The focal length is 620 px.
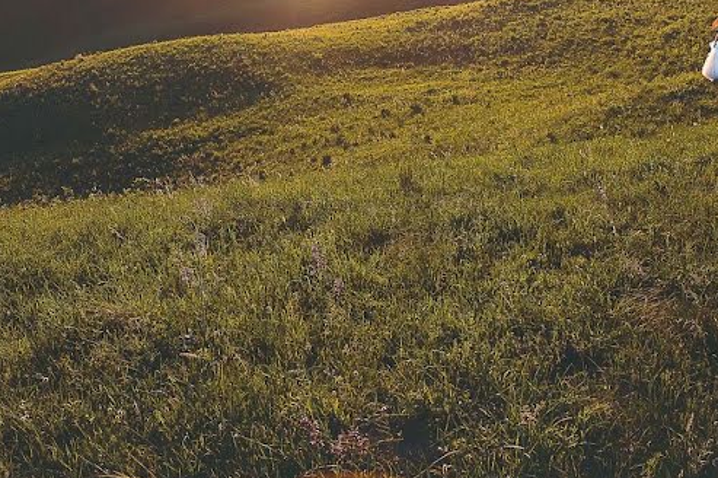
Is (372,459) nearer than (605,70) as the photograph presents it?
Yes

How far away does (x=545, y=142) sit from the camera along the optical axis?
55.1 ft

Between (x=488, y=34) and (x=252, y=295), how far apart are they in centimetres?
2673

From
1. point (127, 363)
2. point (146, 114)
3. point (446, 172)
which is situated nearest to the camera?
point (127, 363)

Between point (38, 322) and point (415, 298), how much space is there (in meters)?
3.96

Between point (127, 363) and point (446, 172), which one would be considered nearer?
point (127, 363)

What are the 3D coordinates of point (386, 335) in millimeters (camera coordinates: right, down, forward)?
(249, 873, 5918)

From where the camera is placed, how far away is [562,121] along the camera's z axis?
1862cm

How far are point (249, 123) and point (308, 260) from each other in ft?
58.4

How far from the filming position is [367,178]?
12.6 meters

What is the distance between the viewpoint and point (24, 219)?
43.7 feet

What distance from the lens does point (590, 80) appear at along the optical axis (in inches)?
902

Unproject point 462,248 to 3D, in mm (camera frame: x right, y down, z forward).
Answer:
(1263, 87, 7751)

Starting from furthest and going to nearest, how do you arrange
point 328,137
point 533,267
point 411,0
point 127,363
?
point 411,0 → point 328,137 → point 533,267 → point 127,363

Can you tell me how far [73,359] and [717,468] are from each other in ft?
17.5

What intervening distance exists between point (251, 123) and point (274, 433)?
20823 millimetres

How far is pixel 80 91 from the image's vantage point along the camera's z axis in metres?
28.2

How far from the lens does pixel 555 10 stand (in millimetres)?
31435

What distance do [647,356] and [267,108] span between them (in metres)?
22.0

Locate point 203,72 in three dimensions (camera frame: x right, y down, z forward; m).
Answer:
(-7.46, -8.01, 28.73)

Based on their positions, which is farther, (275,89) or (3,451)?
(275,89)

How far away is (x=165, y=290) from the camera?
7.14 meters

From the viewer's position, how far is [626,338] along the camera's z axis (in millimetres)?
5718
